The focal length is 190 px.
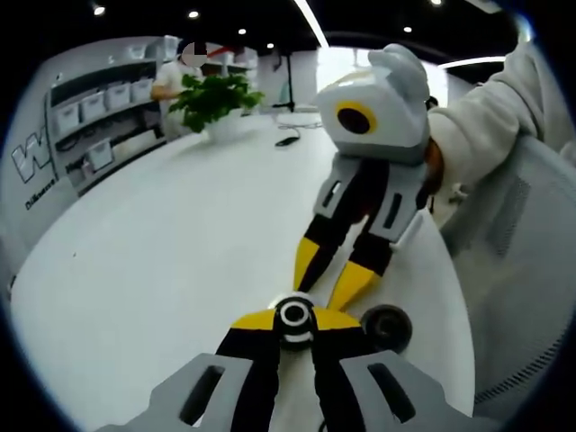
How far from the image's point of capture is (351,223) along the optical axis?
0.168 meters

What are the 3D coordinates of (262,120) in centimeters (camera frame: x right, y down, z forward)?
(-20.8, -70.4, 119.9)

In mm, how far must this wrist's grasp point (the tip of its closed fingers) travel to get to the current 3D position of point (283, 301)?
18

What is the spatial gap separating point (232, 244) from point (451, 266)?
10.02 inches

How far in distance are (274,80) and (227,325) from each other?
16.378ft

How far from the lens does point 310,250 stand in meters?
0.149

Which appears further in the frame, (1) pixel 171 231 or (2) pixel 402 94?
(1) pixel 171 231

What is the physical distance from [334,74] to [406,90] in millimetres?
5254

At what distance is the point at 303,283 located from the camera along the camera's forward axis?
0.480 feet

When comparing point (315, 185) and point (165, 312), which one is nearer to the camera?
point (165, 312)

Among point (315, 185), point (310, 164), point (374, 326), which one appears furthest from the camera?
point (310, 164)

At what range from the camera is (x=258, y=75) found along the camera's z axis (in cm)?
366.6

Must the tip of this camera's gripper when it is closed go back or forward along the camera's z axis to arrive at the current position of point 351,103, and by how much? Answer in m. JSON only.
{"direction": "back", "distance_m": 0.020}

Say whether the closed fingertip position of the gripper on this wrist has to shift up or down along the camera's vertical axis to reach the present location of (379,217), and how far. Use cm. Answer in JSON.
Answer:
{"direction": "up", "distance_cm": 6.1}

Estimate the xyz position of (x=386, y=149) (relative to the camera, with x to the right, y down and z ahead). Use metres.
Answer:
(0.066, -0.050, 0.116)

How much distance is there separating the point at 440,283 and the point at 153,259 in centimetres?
32.4

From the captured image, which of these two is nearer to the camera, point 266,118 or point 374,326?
point 374,326

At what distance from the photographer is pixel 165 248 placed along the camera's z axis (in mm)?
202

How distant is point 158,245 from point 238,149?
0.429 m

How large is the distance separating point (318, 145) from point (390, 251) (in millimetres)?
493

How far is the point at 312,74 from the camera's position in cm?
383.6

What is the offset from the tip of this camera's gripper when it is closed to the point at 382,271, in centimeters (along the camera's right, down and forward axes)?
(5.7, -2.5, 0.0)

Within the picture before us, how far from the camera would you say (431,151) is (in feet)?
0.414

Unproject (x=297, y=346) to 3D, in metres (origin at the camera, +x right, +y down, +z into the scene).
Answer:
(0.004, 0.086, 0.112)

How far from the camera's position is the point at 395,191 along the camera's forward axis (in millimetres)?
119

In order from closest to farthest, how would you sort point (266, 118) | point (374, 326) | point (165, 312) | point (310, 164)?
1. point (374, 326)
2. point (165, 312)
3. point (310, 164)
4. point (266, 118)

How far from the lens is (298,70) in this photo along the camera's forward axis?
151.03 inches
